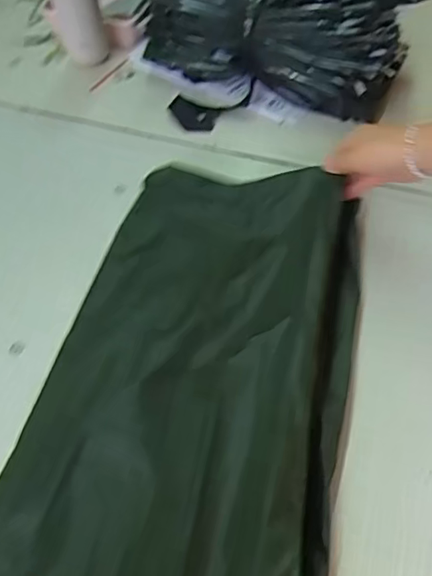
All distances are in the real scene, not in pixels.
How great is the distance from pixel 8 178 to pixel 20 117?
125 mm

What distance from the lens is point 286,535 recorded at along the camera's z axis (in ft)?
1.164

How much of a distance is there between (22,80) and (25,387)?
51.7 cm

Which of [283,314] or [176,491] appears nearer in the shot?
[176,491]

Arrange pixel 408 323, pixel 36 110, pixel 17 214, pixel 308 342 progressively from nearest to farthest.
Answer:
1. pixel 308 342
2. pixel 408 323
3. pixel 17 214
4. pixel 36 110

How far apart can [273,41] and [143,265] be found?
353mm

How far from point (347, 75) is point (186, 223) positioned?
28.3 cm

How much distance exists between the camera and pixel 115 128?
72.6 cm

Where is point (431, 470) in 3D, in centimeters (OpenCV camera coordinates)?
(18.4, 15.5, 44.6)

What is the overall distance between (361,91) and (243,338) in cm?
39.5

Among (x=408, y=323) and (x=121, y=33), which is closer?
(x=408, y=323)

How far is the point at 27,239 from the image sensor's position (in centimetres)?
62.6

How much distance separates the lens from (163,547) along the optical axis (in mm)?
367

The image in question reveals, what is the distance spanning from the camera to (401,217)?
619mm

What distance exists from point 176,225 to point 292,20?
312mm

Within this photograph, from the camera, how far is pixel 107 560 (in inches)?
14.45

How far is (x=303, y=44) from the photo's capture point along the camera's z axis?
2.187 feet

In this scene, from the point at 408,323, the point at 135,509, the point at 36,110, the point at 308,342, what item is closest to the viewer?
the point at 135,509

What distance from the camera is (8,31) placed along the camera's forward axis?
0.886 m

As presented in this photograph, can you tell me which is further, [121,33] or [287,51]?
[121,33]

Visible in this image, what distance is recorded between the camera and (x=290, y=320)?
463 mm

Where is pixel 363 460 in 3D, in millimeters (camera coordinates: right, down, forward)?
(127, 148, 449)

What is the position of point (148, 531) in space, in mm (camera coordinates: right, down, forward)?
(-48, 175, 375)
